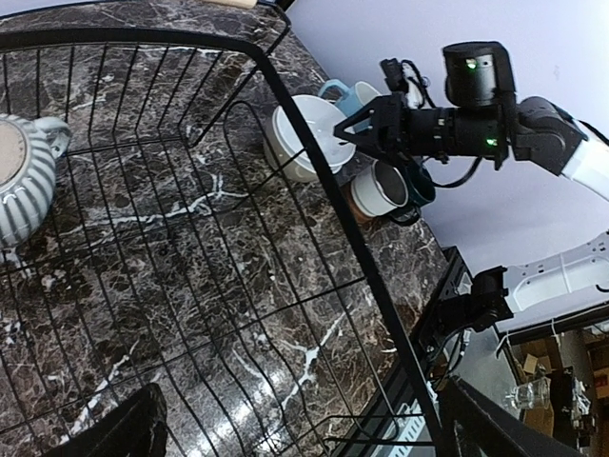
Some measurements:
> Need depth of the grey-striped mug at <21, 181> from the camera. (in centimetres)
15.6 centimetres
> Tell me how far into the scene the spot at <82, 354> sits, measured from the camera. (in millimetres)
224 millimetres
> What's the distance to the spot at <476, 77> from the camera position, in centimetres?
25.7 centimetres
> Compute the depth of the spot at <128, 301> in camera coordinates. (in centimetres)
26.8 centimetres
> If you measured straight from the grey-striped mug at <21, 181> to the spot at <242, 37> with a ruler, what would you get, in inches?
19.2 inches
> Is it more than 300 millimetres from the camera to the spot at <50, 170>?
nope
